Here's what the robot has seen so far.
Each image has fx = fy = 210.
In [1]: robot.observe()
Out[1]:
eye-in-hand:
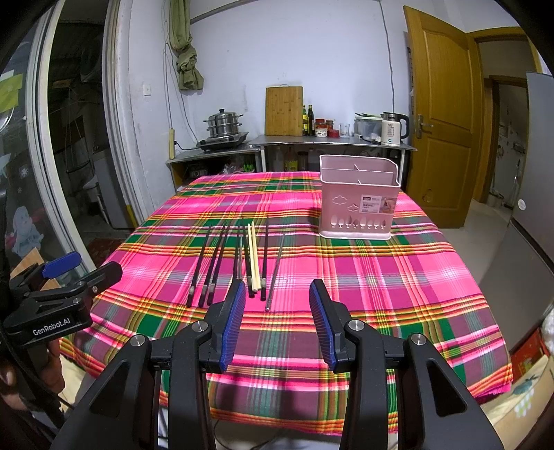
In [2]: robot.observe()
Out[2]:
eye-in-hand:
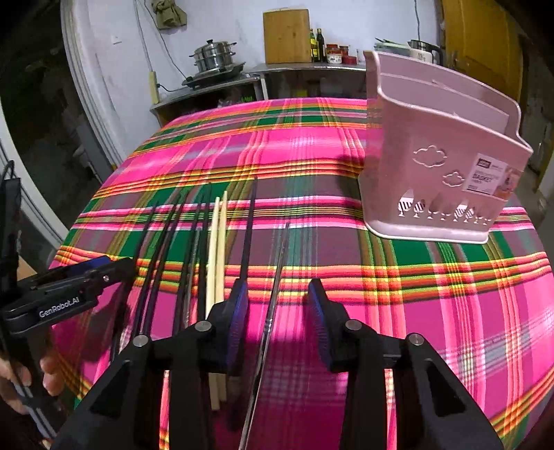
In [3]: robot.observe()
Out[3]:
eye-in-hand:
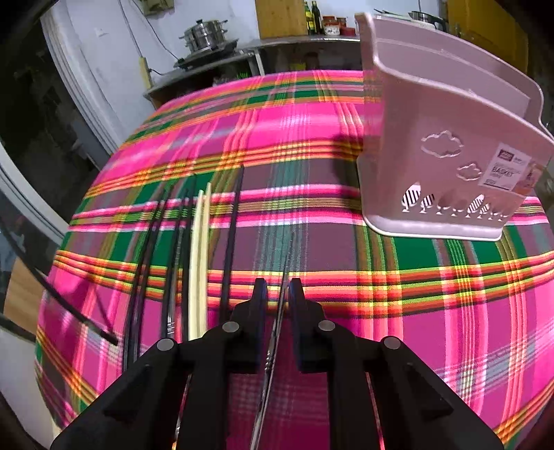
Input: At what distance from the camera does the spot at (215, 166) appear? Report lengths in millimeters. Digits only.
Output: 224
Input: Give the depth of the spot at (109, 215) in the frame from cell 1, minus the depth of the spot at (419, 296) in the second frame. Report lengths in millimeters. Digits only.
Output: 1617
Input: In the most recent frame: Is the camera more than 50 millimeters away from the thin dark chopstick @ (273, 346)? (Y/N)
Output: Y.
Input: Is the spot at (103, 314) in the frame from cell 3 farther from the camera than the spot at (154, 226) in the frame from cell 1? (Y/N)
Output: N.
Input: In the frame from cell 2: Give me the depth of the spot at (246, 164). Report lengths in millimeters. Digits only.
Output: 263
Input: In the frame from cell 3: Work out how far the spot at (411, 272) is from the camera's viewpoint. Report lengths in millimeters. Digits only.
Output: 122
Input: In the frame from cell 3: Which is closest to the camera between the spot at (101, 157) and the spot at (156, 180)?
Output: spot at (156, 180)
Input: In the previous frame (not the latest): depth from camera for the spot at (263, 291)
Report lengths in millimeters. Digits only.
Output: 150
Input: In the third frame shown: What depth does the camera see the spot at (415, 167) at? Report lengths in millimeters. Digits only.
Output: 94
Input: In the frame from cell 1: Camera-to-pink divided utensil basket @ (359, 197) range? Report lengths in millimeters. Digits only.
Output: 353
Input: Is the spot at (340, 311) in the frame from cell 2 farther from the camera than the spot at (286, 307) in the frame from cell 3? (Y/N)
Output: N.
